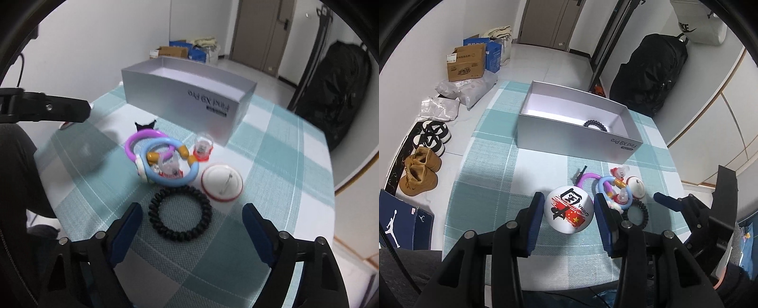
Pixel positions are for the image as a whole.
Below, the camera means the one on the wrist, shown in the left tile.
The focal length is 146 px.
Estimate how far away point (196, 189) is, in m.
0.126
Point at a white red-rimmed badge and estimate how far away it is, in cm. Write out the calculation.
Pixel: (222, 182)
Endpoints: (200, 182), (243, 184)
Span in pixels = √((243 − 200)² + (184 − 182)²) = 43 px
Actual span ≈ 4.2 cm
Distance = focal length × actual span ÷ span in pixels = 146 × 4.2 ÷ 43 = 14.3 cm
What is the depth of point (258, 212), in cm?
8.9
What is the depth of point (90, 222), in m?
0.101
